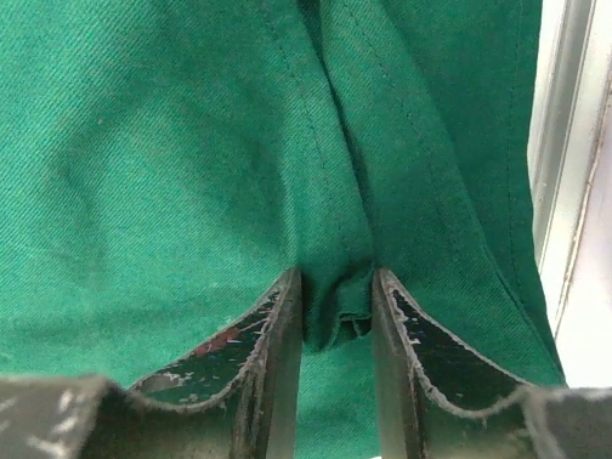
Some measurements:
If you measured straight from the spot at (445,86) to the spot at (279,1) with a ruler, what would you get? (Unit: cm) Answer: 4.7
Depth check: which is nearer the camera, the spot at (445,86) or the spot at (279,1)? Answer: spot at (279,1)
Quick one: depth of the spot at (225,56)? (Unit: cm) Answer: 11.3
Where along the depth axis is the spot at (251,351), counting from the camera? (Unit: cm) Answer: 9.0
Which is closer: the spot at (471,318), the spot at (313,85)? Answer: spot at (313,85)
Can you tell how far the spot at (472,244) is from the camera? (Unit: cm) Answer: 13.4
